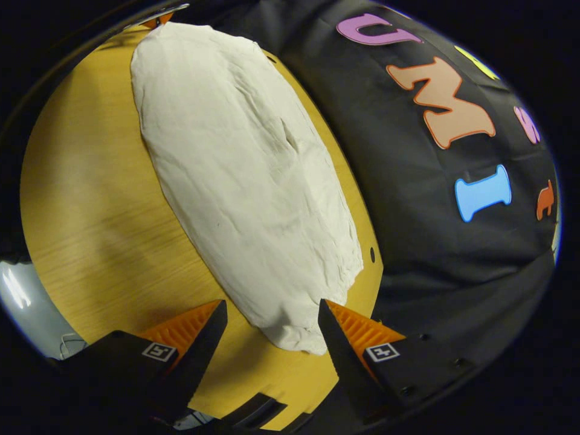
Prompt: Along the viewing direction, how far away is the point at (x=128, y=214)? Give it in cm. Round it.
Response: 9 cm.

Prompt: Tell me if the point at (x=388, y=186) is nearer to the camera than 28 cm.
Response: Nope.

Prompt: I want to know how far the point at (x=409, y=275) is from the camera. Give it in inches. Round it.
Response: 26 in.

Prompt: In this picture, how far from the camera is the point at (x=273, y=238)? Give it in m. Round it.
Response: 0.18 m.

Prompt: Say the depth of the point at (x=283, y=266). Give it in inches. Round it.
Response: 7 in.

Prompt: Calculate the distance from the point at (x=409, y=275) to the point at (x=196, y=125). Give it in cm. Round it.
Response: 85 cm.

